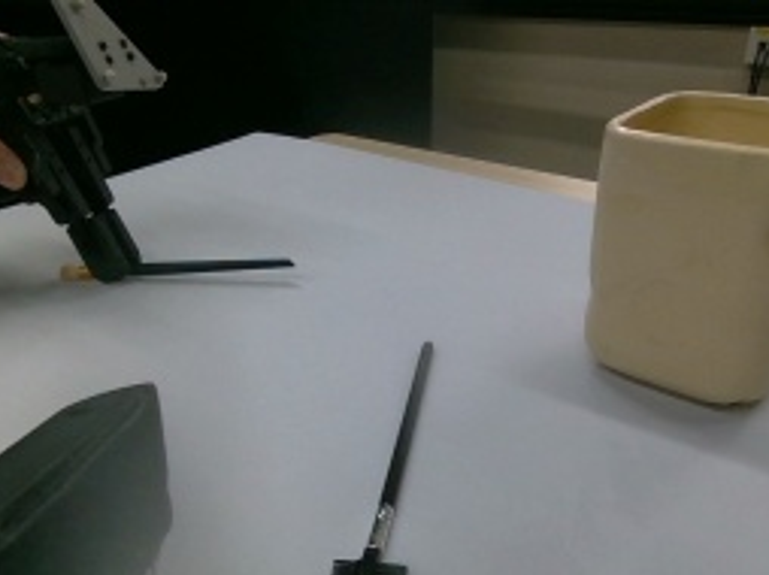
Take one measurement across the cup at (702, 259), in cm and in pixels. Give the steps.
Real span ≈ 13.3 cm
Edge pixels: (672, 391), (742, 93)
Span in pixels = √((742 − 672)² + (391 − 93)²) = 306 px
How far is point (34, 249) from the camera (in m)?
0.47
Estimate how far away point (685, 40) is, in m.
1.36
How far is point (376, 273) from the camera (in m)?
0.41
